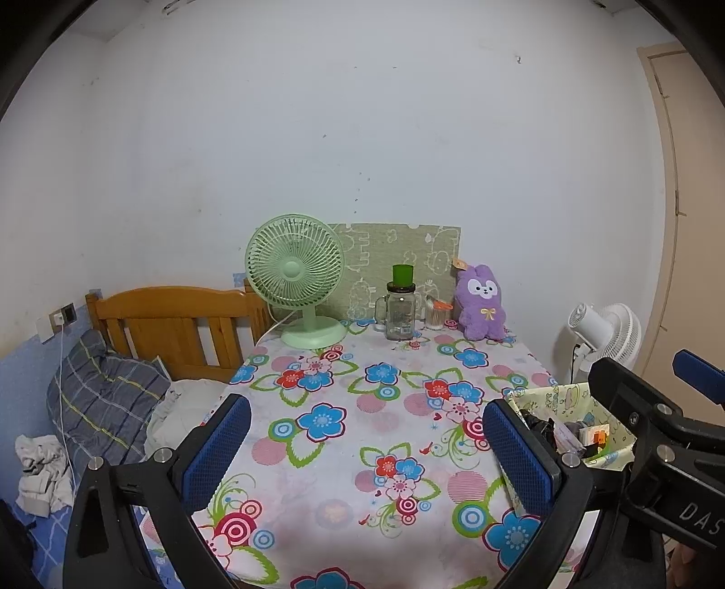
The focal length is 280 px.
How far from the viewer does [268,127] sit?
2.057ft

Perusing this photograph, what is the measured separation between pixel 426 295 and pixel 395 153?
42.3 cm

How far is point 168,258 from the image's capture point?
2.501 feet

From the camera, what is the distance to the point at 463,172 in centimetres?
67.9

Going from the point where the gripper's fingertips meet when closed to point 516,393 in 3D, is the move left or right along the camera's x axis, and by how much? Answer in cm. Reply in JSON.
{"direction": "right", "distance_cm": 20.9}

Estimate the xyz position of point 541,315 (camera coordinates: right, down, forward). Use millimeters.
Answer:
(611, -6, 836)

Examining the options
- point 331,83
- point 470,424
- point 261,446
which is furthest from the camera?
point 331,83

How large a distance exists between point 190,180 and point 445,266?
84.2 centimetres

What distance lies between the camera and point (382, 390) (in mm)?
519

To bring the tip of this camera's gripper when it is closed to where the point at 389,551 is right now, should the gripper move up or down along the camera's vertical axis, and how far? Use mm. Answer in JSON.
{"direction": "down", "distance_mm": 226}

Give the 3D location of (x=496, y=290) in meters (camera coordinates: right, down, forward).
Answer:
(0.365, -0.074, 0.716)

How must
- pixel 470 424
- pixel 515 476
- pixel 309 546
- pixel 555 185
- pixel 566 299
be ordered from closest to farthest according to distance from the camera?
pixel 515 476
pixel 309 546
pixel 470 424
pixel 555 185
pixel 566 299

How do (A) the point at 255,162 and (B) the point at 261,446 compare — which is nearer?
(B) the point at 261,446

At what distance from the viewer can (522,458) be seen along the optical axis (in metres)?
0.071

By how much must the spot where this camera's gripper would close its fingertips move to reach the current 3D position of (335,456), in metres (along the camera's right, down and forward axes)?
(-0.044, 0.168, 0.238)

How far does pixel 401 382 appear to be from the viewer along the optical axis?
54.2cm

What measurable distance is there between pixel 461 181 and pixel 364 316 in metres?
0.497

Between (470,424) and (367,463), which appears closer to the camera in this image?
(367,463)

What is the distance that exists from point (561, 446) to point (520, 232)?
676mm

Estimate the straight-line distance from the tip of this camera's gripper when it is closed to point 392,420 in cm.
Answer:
34.3

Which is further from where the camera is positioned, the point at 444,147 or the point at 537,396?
the point at 444,147

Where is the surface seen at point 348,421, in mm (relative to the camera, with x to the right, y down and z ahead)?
(-29, 173, 441)

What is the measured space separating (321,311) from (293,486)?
1.899 feet

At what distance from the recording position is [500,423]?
3.56 inches

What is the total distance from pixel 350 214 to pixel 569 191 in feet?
2.405

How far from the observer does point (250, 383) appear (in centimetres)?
53.3

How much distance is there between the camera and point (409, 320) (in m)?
0.696
